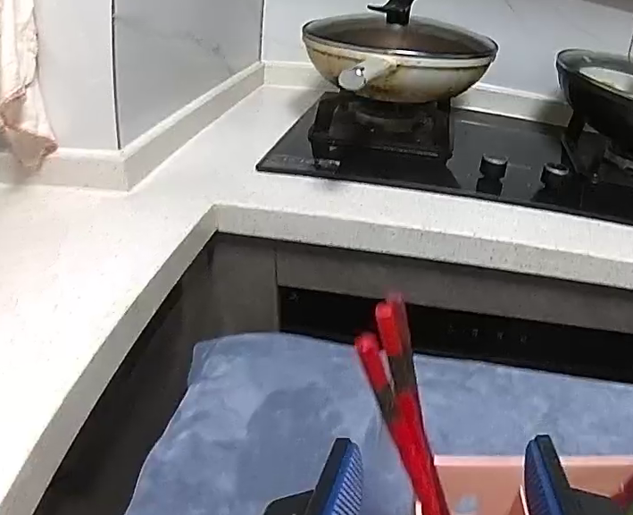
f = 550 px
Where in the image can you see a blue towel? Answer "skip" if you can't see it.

(x=279, y=432)

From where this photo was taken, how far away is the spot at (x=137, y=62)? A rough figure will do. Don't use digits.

sixty-nine centimetres

